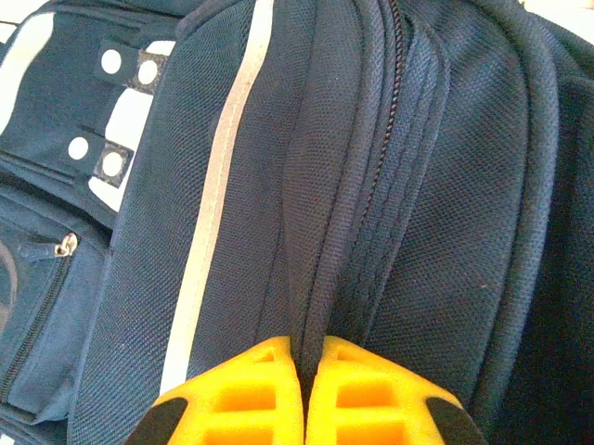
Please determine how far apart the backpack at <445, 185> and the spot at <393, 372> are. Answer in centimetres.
Around 4.9 centimetres.
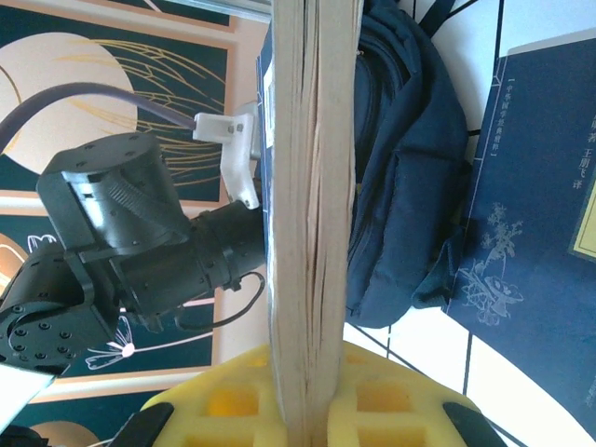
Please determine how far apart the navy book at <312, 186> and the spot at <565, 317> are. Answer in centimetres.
Around 19.9 centimetres.
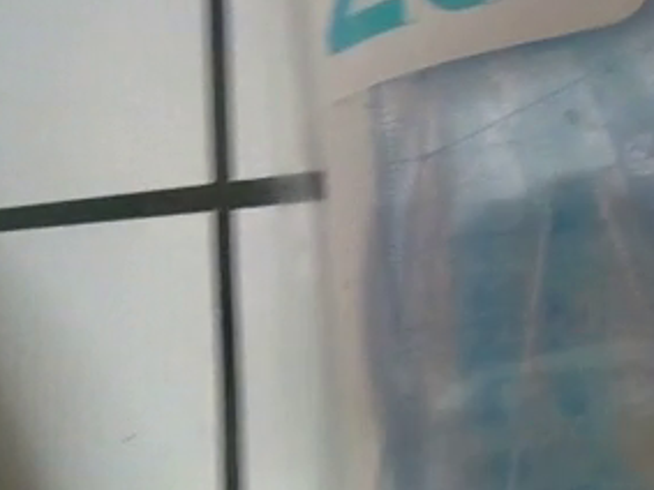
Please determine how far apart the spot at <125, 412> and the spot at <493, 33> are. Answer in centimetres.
Around 7.9 centimetres.
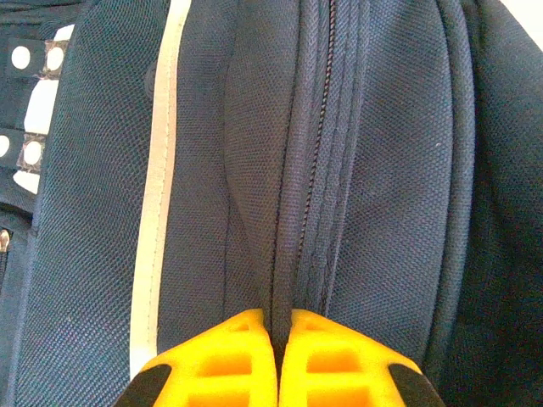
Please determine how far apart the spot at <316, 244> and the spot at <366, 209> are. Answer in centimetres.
Around 2.3 centimetres.
